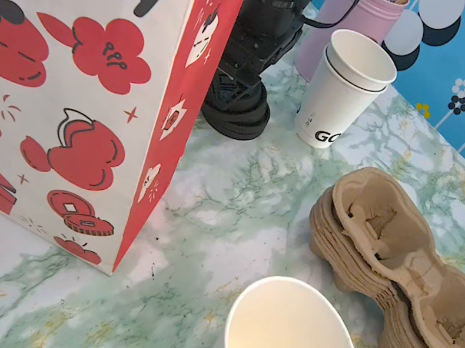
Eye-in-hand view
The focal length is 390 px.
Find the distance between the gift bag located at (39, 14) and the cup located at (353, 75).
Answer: 338 mm
